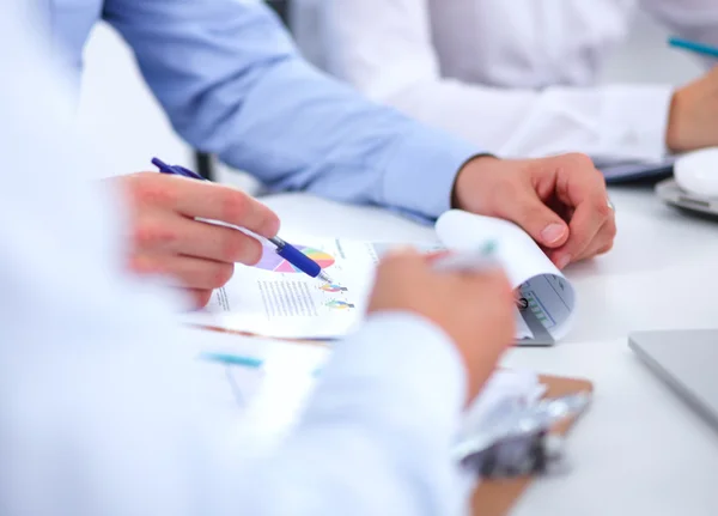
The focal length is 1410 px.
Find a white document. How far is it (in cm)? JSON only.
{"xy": [354, 275], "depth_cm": 93.8}
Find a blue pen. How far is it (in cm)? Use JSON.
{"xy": [279, 242], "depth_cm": 90.7}
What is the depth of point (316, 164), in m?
1.20
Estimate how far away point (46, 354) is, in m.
0.56
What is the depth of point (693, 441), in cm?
74.6
